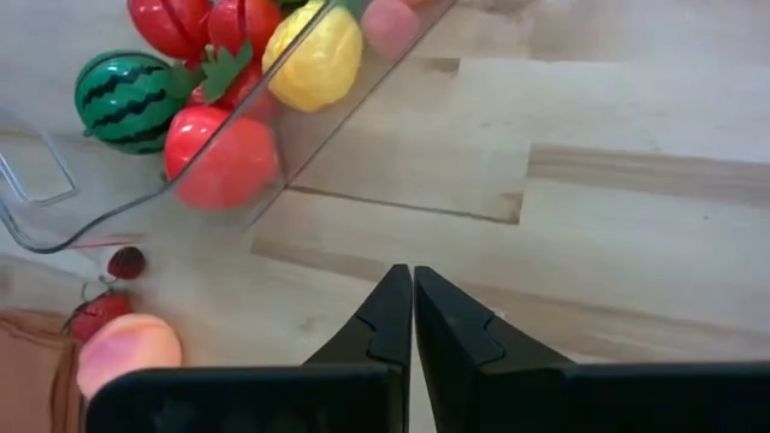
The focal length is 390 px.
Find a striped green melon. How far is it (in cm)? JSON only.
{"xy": [126, 102], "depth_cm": 22.5}
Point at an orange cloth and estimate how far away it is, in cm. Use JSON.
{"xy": [41, 402], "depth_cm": 27.0}
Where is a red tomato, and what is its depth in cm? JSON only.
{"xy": [234, 170], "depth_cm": 20.8}
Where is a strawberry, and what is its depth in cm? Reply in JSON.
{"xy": [108, 307], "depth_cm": 26.0}
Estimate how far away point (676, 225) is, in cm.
17.9
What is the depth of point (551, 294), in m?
0.193
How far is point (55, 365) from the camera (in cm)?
26.7
